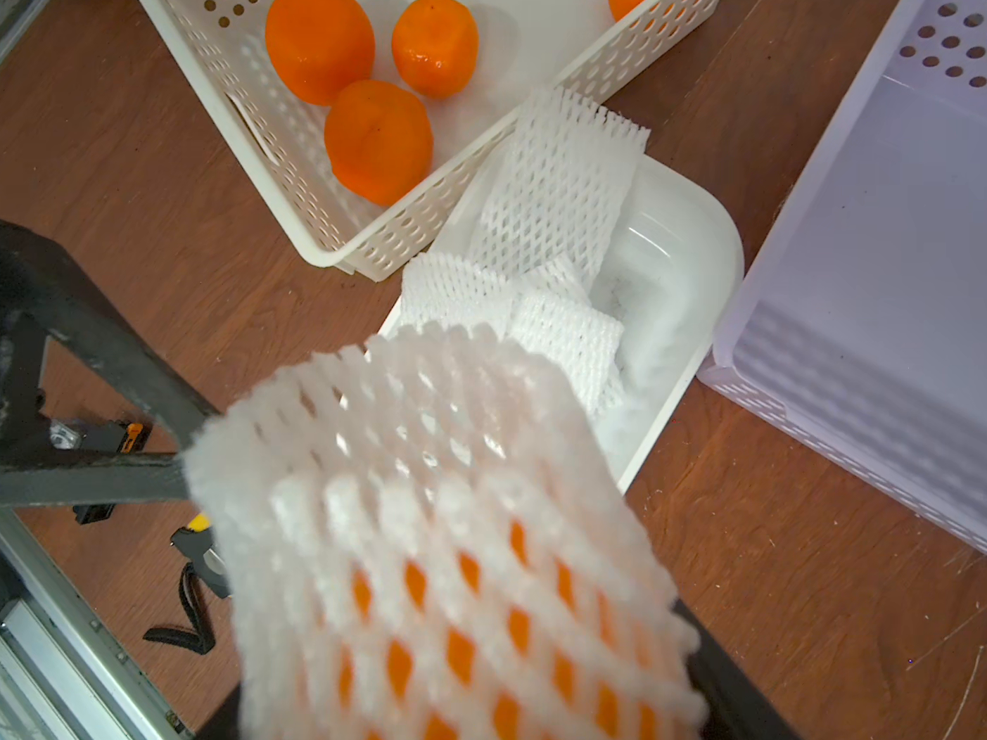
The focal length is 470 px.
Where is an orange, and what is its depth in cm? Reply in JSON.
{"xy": [319, 29], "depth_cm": 31.8}
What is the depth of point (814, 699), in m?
0.290
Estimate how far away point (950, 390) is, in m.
0.295
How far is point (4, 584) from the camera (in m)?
0.357
